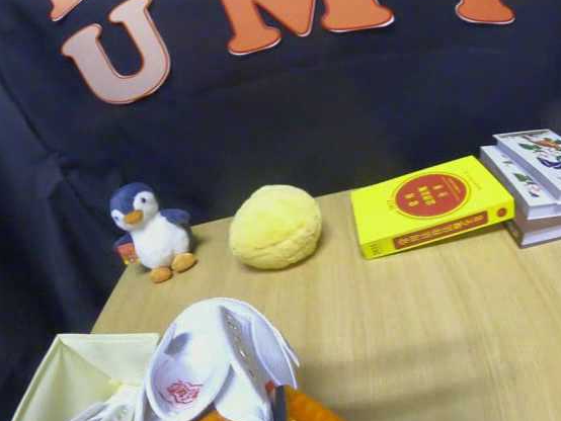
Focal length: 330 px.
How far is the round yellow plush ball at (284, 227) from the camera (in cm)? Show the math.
Physical span ≈ 15.7 cm
Endpoints: (229, 227), (322, 227)
Apparent span = 322 − 229 = 93 px
Depth = focal length × physical span ÷ apparent span = 330 × 15.7 ÷ 93 = 55.7 cm
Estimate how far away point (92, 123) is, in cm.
78.5
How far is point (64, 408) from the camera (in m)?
0.34
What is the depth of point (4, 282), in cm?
78.2
